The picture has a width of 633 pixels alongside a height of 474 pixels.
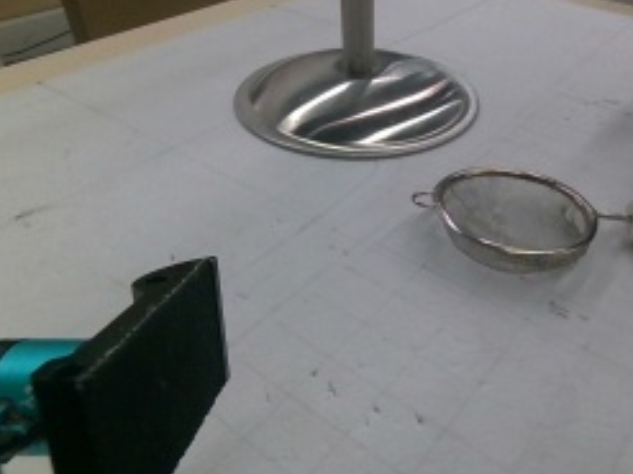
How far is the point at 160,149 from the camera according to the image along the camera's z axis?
31.0 cm

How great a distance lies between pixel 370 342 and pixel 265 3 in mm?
386

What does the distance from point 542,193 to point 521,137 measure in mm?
58

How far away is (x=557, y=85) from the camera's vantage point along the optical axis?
36.0 centimetres

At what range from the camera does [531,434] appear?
0.16m

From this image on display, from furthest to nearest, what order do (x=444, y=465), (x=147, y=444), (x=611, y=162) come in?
(x=611, y=162), (x=444, y=465), (x=147, y=444)

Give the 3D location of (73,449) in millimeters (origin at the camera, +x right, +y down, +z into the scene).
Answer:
(-27, 24, 67)

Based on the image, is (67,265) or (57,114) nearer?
(67,265)

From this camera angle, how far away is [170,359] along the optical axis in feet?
0.28

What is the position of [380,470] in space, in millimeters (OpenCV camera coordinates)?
(19, 69, 160)

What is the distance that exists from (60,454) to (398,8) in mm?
482

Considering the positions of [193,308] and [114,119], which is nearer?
[193,308]

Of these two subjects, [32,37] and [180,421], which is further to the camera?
[32,37]

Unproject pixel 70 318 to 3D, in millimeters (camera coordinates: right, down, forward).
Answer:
(-88, 30, 217)

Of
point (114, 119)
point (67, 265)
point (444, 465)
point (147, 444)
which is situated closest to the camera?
point (147, 444)

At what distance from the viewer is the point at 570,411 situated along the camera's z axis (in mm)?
169

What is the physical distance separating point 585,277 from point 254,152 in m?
0.18

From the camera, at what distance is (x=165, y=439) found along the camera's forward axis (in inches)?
3.24

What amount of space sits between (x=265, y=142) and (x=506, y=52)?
21.2cm

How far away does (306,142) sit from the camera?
302mm

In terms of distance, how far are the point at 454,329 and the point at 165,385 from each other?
138 millimetres

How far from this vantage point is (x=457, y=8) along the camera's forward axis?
483 millimetres

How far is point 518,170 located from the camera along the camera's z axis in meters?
0.28
